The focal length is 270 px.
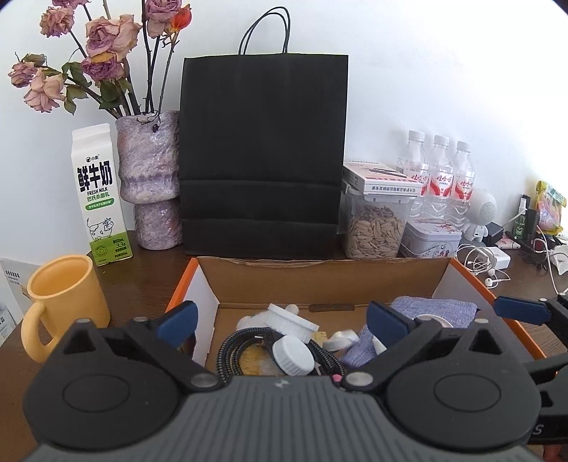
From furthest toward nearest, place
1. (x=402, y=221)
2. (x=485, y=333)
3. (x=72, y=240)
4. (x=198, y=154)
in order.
1. (x=72, y=240)
2. (x=402, y=221)
3. (x=198, y=154)
4. (x=485, y=333)

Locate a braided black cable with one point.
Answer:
[231, 347]

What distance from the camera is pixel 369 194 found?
1.130ft

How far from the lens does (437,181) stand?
446mm

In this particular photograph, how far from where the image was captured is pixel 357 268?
29.7cm

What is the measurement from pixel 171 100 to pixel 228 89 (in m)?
0.16

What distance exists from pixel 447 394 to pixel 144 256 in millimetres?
471

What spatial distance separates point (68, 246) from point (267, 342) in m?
0.70

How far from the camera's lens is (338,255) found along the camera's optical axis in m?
0.45

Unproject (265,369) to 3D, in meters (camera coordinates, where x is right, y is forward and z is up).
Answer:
(-0.012, 0.167, -0.090)

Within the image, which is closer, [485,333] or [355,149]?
[485,333]

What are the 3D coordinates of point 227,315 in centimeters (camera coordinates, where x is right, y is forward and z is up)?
(-6.4, 29.8, -9.1)

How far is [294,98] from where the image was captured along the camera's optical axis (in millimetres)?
342

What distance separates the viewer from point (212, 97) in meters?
0.34

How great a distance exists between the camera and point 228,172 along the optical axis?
390mm

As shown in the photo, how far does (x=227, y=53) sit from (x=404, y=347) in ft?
1.67

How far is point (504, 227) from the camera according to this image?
51.8cm

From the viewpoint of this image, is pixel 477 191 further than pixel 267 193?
Yes

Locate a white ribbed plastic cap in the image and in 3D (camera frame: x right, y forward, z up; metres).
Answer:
[293, 355], at (0.007, 0.152, -0.072)
